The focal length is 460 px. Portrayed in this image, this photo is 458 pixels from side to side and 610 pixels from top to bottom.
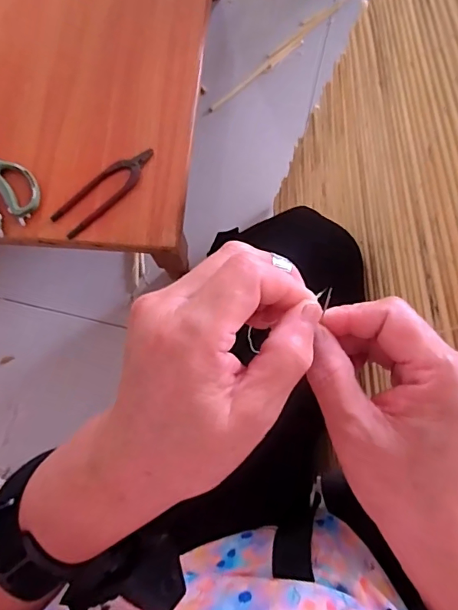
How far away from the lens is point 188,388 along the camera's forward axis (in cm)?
17.8

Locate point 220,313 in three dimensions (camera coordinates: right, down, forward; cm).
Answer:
(-0.3, 0.3, 17.6)

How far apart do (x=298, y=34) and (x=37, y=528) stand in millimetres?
977

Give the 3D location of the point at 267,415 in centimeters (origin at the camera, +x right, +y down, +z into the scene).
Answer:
(1.6, 4.4, 19.4)

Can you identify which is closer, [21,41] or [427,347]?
[427,347]

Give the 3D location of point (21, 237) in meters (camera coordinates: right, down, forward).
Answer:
(-0.262, -0.088, 0.599)

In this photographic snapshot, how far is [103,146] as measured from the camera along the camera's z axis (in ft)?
2.064

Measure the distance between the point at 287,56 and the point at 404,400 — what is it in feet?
2.876

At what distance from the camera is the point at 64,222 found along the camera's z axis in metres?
0.601

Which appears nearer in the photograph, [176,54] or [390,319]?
[390,319]

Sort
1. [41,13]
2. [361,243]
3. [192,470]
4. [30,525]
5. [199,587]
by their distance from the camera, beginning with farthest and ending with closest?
[41,13] → [361,243] → [199,587] → [30,525] → [192,470]

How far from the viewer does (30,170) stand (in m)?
0.614

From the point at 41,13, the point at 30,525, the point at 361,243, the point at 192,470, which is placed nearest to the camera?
the point at 192,470

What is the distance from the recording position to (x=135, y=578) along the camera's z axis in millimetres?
255

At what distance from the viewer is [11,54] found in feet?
2.167

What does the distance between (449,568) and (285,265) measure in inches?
5.95

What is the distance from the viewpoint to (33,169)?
61.9 centimetres

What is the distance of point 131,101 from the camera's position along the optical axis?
0.642 meters

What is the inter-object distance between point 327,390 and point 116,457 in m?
0.096

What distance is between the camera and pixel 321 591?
1.068ft

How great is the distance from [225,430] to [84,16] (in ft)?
2.356

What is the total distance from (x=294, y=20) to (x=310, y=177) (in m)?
0.580

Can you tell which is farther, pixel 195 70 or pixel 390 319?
pixel 195 70
